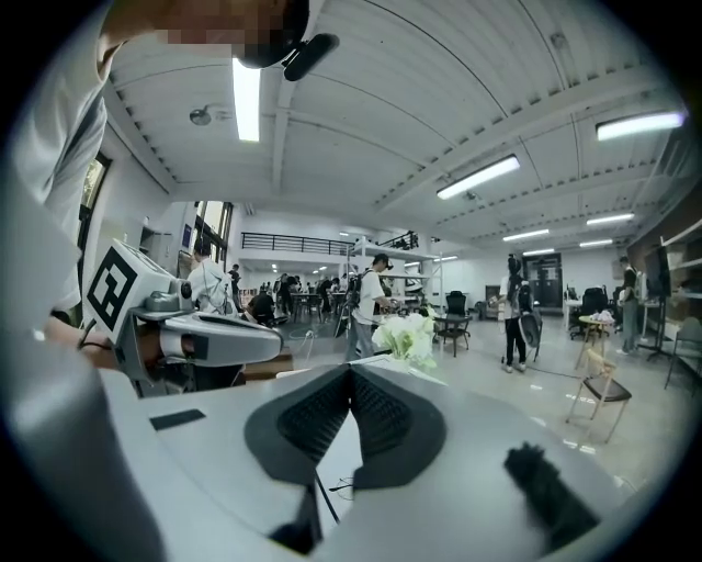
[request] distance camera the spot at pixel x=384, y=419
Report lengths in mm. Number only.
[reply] 67
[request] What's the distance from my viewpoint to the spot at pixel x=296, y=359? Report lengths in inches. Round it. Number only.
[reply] 95
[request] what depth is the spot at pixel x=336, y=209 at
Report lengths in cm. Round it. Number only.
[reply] 282
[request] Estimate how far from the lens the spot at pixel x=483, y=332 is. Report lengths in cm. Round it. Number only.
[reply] 356
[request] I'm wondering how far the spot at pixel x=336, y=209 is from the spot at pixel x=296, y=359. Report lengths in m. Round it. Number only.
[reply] 2.66
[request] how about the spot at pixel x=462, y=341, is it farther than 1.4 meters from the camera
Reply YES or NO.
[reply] YES
